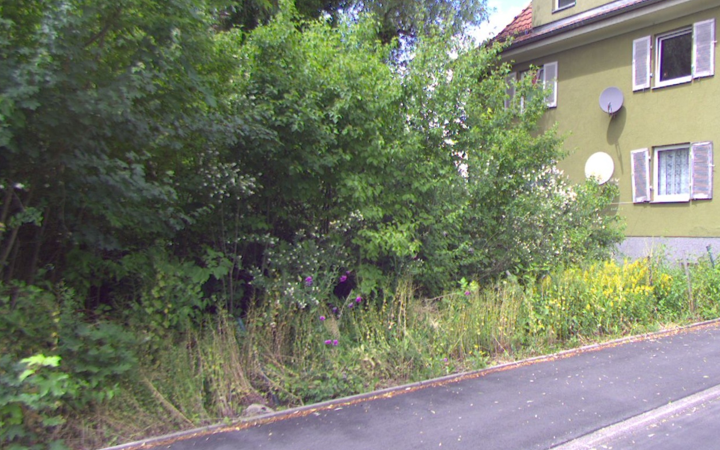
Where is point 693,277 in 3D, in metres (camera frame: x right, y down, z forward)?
(6.12, 0.92, 9.89)

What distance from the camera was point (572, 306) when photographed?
7298 millimetres

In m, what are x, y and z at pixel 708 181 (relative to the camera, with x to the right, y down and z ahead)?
(7.98, -0.97, 12.34)

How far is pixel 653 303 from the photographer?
825 centimetres

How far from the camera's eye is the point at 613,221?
11802mm

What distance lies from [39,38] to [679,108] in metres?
13.4

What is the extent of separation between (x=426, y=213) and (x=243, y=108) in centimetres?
265

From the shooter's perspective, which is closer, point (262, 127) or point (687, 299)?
point (262, 127)

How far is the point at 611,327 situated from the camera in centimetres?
756

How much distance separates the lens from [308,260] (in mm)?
5949

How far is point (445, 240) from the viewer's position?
703 centimetres

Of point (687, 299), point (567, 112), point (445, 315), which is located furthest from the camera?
point (567, 112)

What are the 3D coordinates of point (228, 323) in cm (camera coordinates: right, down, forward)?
(-147, 108, 669)

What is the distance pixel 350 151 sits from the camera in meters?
6.59

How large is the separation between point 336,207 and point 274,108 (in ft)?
4.05

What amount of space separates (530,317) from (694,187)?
842cm

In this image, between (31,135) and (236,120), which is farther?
(236,120)

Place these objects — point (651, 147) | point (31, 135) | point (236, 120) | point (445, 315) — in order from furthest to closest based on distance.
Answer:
point (651, 147) → point (445, 315) → point (236, 120) → point (31, 135)

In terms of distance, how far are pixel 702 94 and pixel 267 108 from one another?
11.1 meters

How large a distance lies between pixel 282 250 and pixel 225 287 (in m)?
0.96

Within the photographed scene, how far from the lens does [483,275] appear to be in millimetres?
8085

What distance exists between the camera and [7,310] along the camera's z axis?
4.04 metres
